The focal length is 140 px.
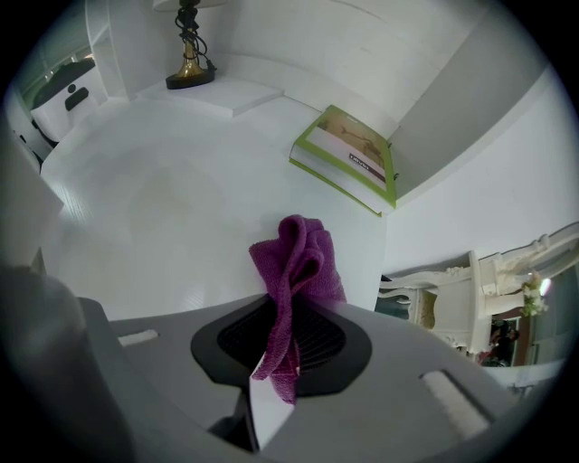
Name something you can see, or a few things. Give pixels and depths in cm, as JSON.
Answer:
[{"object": "bench", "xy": [172, 208], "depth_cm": 11.7}, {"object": "purple cloth", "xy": [298, 259], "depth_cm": 9.8}]

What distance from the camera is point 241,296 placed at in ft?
0.351

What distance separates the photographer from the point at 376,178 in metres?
0.170

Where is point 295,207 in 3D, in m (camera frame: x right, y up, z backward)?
(0.009, 0.022, -0.151)

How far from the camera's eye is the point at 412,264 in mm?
626

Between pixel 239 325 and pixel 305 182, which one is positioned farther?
pixel 305 182

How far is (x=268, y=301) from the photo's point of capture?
89 mm

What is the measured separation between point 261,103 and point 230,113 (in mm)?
87

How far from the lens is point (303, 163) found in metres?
0.170

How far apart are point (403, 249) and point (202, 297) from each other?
817 mm

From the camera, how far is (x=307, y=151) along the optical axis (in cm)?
15.5

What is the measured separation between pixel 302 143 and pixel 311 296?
0.547 feet

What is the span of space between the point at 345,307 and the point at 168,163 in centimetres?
23.7

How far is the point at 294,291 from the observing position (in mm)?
96

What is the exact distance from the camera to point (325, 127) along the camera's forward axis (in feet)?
0.617

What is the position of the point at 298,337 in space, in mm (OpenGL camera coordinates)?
(9, -88, -90)

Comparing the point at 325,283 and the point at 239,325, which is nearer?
the point at 239,325

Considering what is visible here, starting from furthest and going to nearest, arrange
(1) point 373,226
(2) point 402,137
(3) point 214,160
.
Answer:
(2) point 402,137, (1) point 373,226, (3) point 214,160
